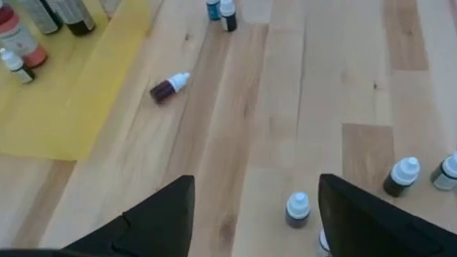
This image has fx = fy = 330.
1. Which direction should the pink-capped bottle at (0, 19) be pushed, toward the camera or away from the camera, so it ends up the same distance from the lens as the white cap at (405, 171)? Answer in JSON.
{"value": "toward the camera"}
2. To carry something from the pink-capped bottle at (0, 19) over to the white cap at (405, 171), which direction in the camera image does the arm travel, left or right? Answer in JSON.
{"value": "right"}
3. If a scanner read the photo column by column starting from the left, which would it reach first: the pink-capped bottle at (0, 19) or the white cap at (405, 171)? Answer in JSON.
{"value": "the pink-capped bottle"}
4. Suppose you skip the white cap at (405, 171) except when it is nearer the camera than the pink-capped bottle at (0, 19). Do you skip the white cap at (405, 171)? Answer in JSON.
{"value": "no"}
5. If a list named the pink-capped bottle at (0, 19) as the bulky one and the white cap at (405, 171) as the compact one, would the list contain an error? Answer in JSON.
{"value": "no"}
